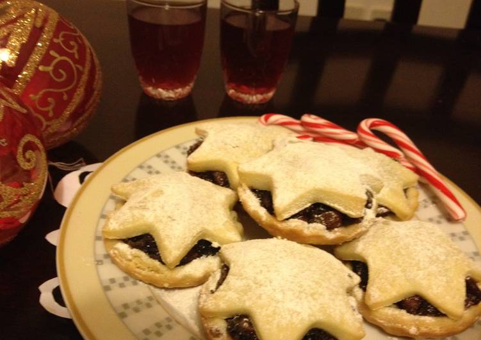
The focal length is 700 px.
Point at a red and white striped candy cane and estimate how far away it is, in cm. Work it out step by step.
Location: (411, 160)
Edges: (364, 119), (465, 213)
Size in the image = √((465 - 364)² + (213 - 119)²) = 138 px
Real size ≈ 7.0 cm
Distance = focal length · real size / size in the image = 700 · 7.0 / 138 = 35.5 cm
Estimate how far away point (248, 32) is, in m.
0.39
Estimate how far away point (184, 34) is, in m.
0.39
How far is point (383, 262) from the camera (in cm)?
28.6
